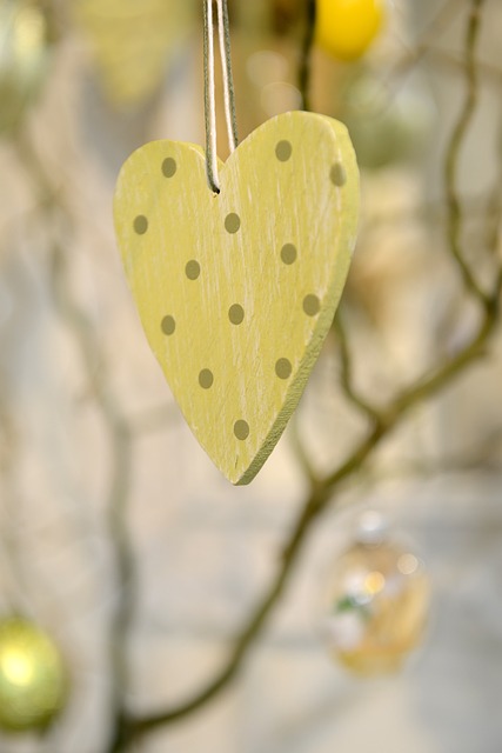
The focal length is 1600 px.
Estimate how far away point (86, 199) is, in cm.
86.4
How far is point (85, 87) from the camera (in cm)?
85.1
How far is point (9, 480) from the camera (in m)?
0.811
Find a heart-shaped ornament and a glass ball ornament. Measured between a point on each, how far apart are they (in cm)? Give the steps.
Heart-shaped ornament: at (241, 274), depth ≈ 37.9 cm
Glass ball ornament: at (375, 604), depth ≈ 59.8 cm
Offset across the image ≈ 12.0 cm
Depth offset = 59.8 - 37.9 = 21.9 cm
Straight-line distance = √(offset across the image² + depth offset²) = √(12.0² + 21.9²) = 25.0 cm
